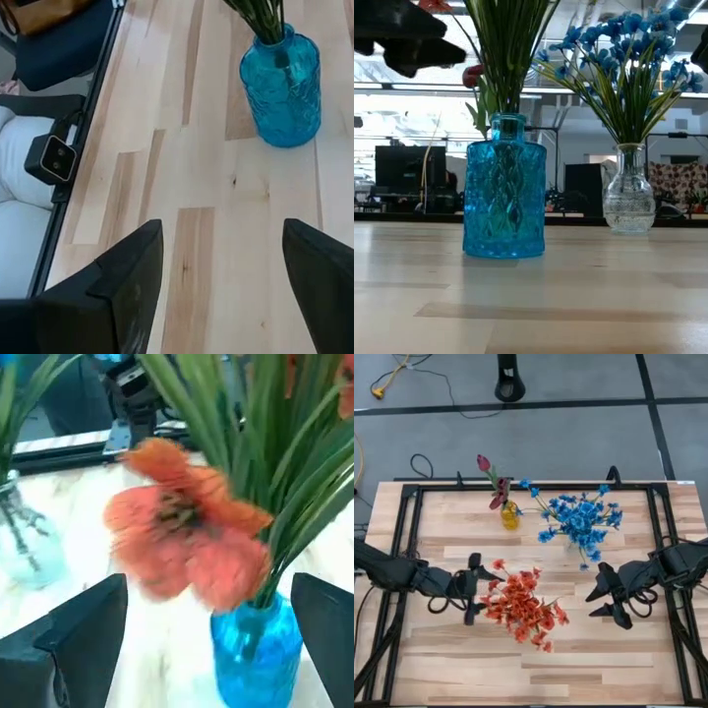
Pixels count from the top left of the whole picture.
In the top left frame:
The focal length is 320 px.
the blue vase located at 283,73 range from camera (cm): 23.9
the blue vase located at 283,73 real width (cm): 5.8
